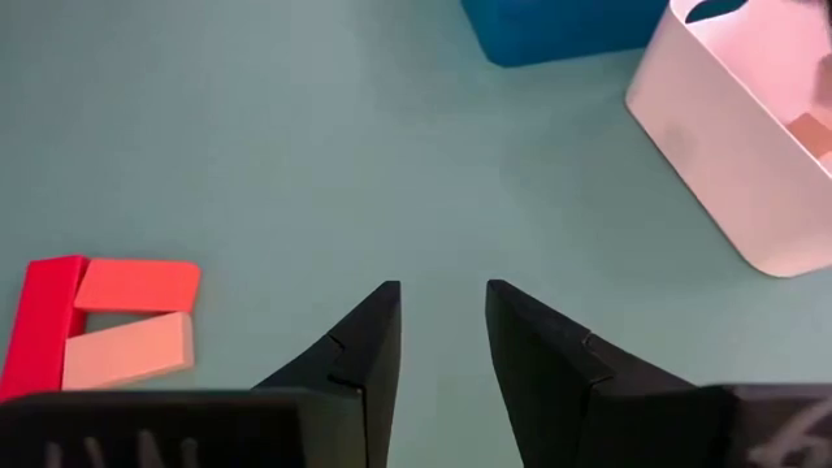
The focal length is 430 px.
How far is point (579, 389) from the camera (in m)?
0.062
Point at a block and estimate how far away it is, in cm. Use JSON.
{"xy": [122, 355], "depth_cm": 22.8}
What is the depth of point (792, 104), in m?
0.334
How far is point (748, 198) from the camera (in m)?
0.263
